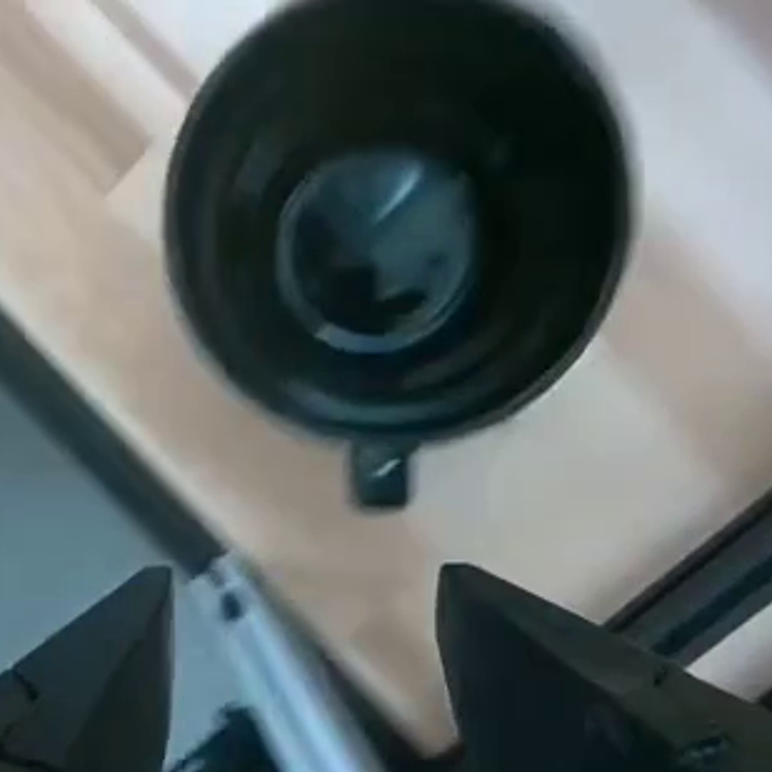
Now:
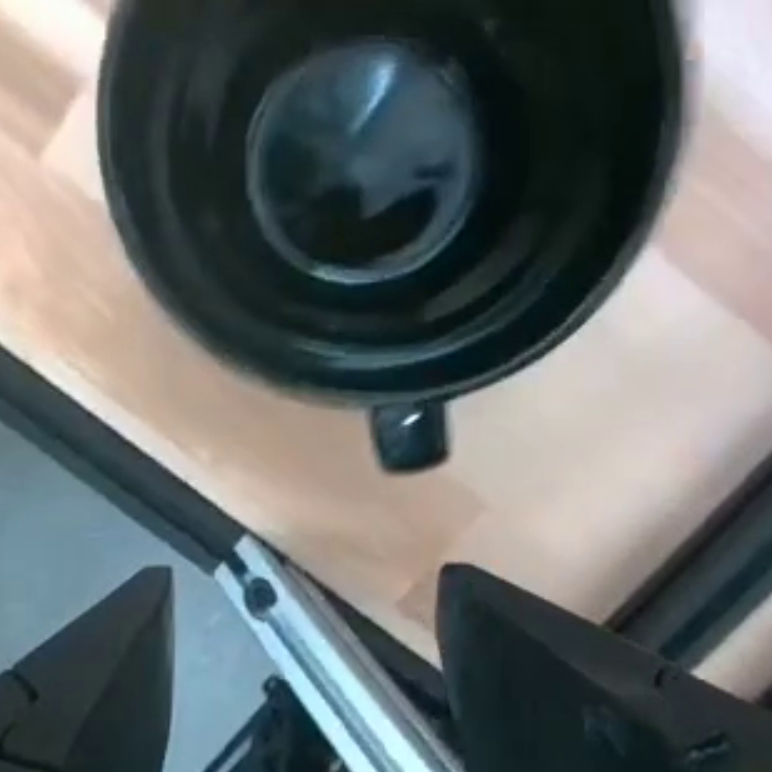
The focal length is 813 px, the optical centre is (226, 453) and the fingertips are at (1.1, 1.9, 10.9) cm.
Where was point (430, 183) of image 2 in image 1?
[431, 275]
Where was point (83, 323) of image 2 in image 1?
[116, 347]
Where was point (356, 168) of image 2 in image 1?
[373, 253]
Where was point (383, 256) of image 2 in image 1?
[380, 329]
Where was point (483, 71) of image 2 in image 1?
[486, 189]
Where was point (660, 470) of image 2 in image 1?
[597, 553]
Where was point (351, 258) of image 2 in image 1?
[352, 326]
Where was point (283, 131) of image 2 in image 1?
[315, 212]
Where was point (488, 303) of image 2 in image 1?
[457, 381]
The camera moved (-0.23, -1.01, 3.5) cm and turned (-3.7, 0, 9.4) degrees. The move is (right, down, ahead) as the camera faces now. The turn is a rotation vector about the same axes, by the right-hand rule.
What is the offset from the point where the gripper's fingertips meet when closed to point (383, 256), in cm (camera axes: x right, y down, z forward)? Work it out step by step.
In image 1: (380, 329)
Lens distortion: small
With the camera's turn undone = (380, 329) rotated by (3.7, 0, -9.4) degrees = (355, 251)
Parallax in x = 355 − 383 = -28 px
Pixels from centre = 355 − 226 = 129 px
Depth = (focal length × move right − pixels from centre × move ahead) ÷ parallax = (813 × (-0.23) − 129 × 3.5) ÷ (-28) = (-186.99 − 451.5) ÷ (-28) = -638.49 ÷ (-28) = 22.8 cm
Right of the camera = (x − centre x) × depth ÷ focal length = (383 − 226) × 22.8 ÷ 813 = 4.4 cm
Down from the camera = (y − centre y) × depth ÷ focal length = (256 − 453) × 22.8 ÷ 813 = -5.5 cm
From the fingertips = (right, down, depth) − fingertips = (4.4, -5.5, 22.8) − (1.1, 1.9, 10.9) = (3.3, -7.4, 11.9) cm
Between the fingers? no
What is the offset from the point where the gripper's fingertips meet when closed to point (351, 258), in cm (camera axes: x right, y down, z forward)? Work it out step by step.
In image 1: (352, 326)
Lens distortion: small
With the camera's turn undone = (352, 326) rotated by (3.7, 0, -9.4) degrees = (327, 253)
Parallax in x = 327 − 351 = -24 px
Pixels from centre = 327 − 226 = 101 px
Depth = (focal length × move right − pixels from centre × move ahead) ÷ parallax = (813 × (-0.23) − 101 × 3.5) ÷ (-24) = (-186.99 − 353.5) ÷ (-24) = -540.49 ÷ (-24) = 22.5 cm
Right of the camera = (x − centre x) × depth ÷ focal length = (351 − 226) × 22.5 ÷ 813 = 3.5 cm
Down from the camera = (y − centre y) × depth ÷ focal length = (258 − 453) × 22.5 ÷ 813 = -5.4 cm
From the fingertips = (right, down, depth) − fingertips = (3.5, -5.4, 22.5) − (1.1, 1.9, 10.9) = (2.4, -7.3, 11.6) cm
Between the fingers? no
